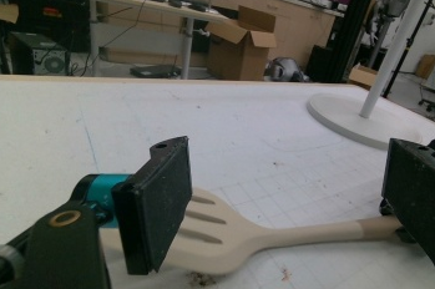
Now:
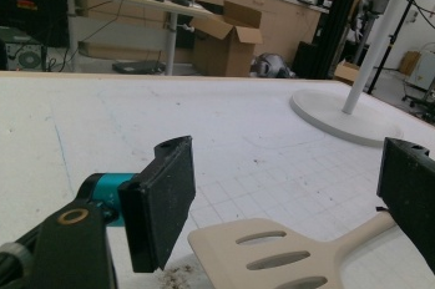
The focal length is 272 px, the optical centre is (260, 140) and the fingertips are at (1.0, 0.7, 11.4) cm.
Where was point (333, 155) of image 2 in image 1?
[351, 158]
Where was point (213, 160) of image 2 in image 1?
[234, 162]
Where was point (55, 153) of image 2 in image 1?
[86, 153]
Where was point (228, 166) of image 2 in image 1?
[248, 168]
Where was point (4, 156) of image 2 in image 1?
[41, 155]
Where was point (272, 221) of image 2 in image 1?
[293, 222]
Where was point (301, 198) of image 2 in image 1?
[320, 201]
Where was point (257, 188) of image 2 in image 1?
[277, 190]
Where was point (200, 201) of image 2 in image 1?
[222, 201]
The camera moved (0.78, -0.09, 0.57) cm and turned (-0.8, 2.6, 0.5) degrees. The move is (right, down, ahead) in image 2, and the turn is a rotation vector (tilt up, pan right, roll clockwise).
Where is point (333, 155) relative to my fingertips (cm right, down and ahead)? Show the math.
In image 1: (351, 158)
Lens distortion: small
Corrected for the turn = (351, 158) rotated by (0.8, -2.6, -0.5) degrees = (338, 153)
Shift in x = 338 − 333 = 5 px, too small to triangulate
Depth ≈ 36.3 cm
Right of the camera = (x − centre x) × depth ÷ focal length = (333 − 260) × 36.3 ÷ 272 = 9.7 cm
Down from the camera = (y − centre y) × depth ÷ focal length = (155 − 140) × 36.3 ÷ 272 = 2.0 cm
From the fingertips = (right, down, depth) − fingertips = (9.7, 2.0, 36.3) − (1.0, 0.7, 11.4) = (8.7, 1.3, 24.9) cm
If I closed now, would that point be between the fingertips? no
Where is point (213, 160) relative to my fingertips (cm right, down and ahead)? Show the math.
In image 1: (234, 162)
Lens distortion: small
Corrected for the turn = (234, 162) rotated by (0.8, -2.6, -0.5) degrees = (222, 159)
Shift in x = 222 − 213 = 9 px, too small to triangulate
Depth ≈ 28.6 cm
Right of the camera = (x − centre x) × depth ÷ focal length = (213 − 260) × 28.6 ÷ 272 = -4.9 cm
Down from the camera = (y − centre y) × depth ÷ focal length = (160 − 140) × 28.6 ÷ 272 = 2.1 cm
From the fingertips = (right, down, depth) − fingertips = (-4.9, 2.1, 28.6) − (1.0, 0.7, 11.4) = (-5.9, 1.4, 17.2) cm
If I closed now, would that point be between the fingertips? no
